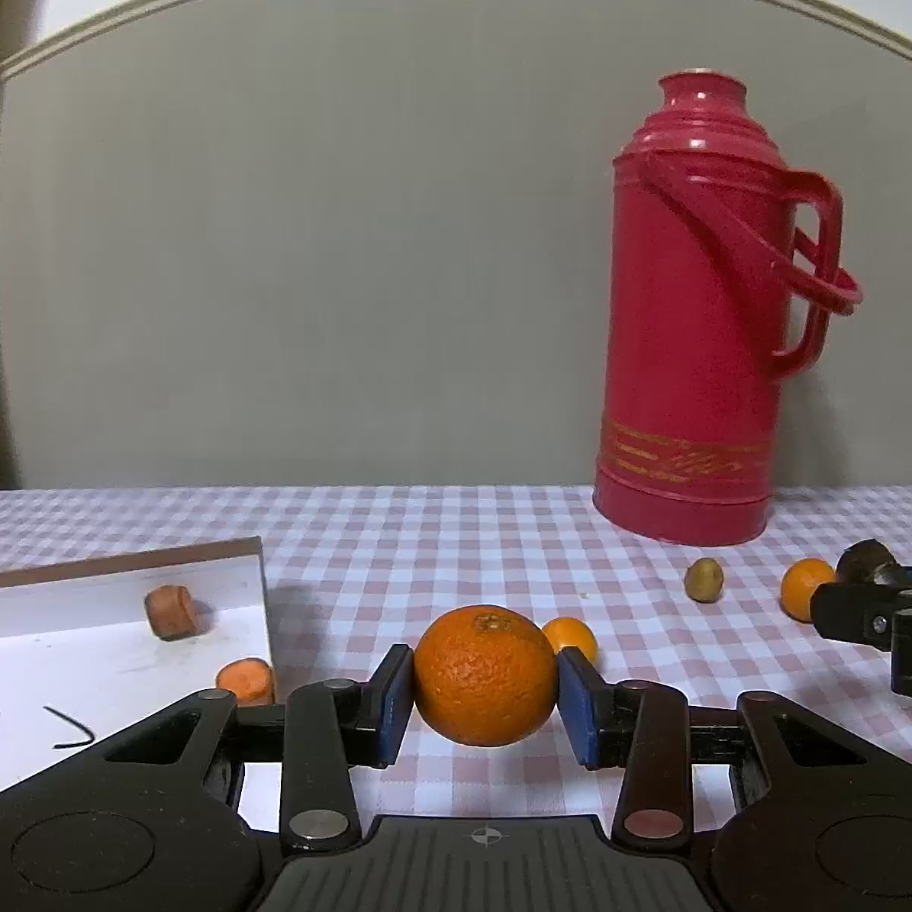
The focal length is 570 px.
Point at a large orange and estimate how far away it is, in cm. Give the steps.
Location: (485, 664)
Opposite edges: (414, 675), (556, 675)
Span in pixels = 556 − 414 = 142 px
Physical span ≈ 3.5 cm
Depth = focal length × physical span / span in pixels = 570 × 3.5 / 142 = 14.0 cm
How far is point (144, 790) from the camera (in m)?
0.060
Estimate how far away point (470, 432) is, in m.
0.538
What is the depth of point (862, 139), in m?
0.406
